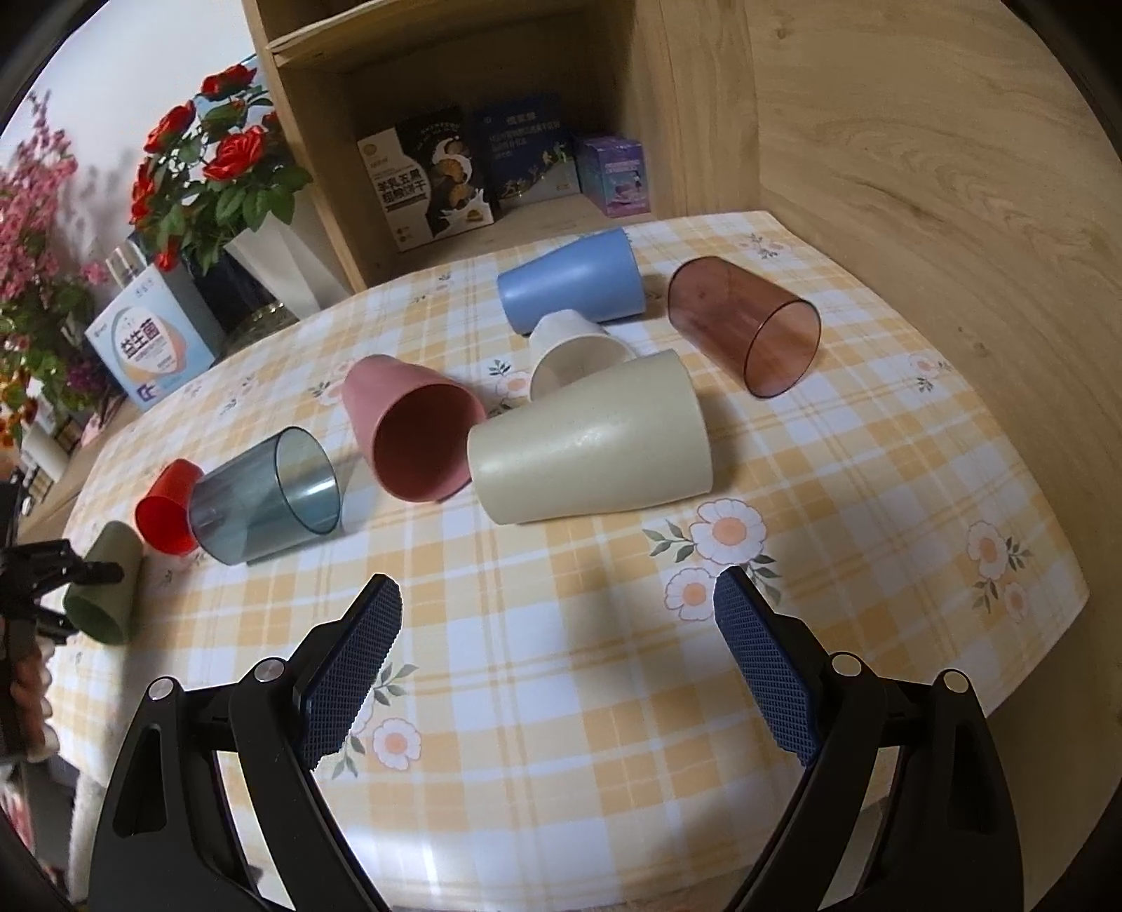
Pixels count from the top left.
### Planning a pinch grasp on the beige cup at (621, 438): how wide is it?
Options: 12.9 centimeters | 27.2 centimeters | 2.9 centimeters | 6.1 centimeters
6.1 centimeters

### Length of the beige cup at (621, 438) (longest side)?
Options: 10.4 centimeters | 18.2 centimeters
10.4 centimeters

### Can you estimate how far the beige cup at (621, 438) is from the smoky grey-blue translucent tumbler at (274, 498)?
Options: 116.9 centimeters | 18.7 centimeters | 63.5 centimeters | 34.4 centimeters
18.7 centimeters

